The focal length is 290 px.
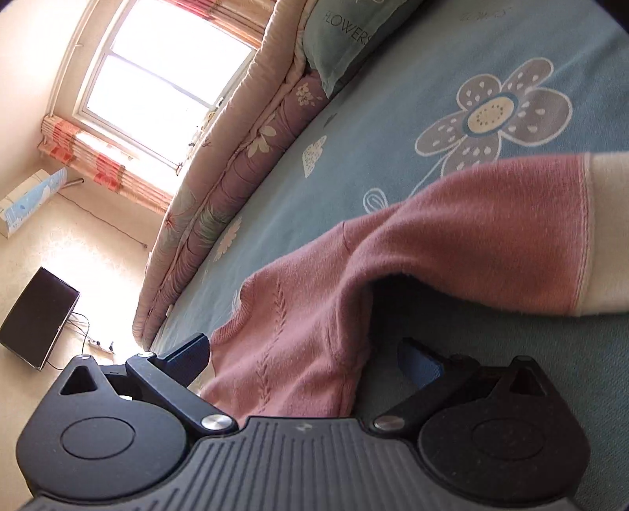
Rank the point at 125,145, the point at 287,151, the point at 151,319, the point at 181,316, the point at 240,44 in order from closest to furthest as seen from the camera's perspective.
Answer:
the point at 287,151
the point at 181,316
the point at 151,319
the point at 240,44
the point at 125,145

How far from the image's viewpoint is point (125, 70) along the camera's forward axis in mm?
1828

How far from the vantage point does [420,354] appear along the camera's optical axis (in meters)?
0.11

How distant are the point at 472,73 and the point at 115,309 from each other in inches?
100.28

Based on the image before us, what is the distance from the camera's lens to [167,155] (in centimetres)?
245.4

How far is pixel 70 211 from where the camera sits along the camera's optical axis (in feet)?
7.10

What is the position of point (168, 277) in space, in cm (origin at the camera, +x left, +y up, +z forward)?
(56.5, -2.9, 113.3)

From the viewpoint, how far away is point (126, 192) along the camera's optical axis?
95.78 inches

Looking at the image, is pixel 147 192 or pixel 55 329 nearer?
pixel 55 329

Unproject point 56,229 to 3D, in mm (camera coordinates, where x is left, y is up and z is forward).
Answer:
(2278, 380, 1950)

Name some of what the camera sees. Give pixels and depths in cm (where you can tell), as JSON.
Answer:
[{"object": "dark screen", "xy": [35, 314]}, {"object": "sleeve", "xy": [471, 232], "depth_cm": 11.4}, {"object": "window", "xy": [157, 79]}]

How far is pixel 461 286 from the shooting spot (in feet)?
0.40

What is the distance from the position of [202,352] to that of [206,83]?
2.62 meters

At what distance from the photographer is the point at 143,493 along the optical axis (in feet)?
0.10

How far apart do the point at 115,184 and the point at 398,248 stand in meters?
3.04

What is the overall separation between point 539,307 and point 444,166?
14.9 centimetres

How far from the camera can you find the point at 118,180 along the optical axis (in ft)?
7.62

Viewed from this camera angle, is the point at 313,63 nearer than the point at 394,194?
No
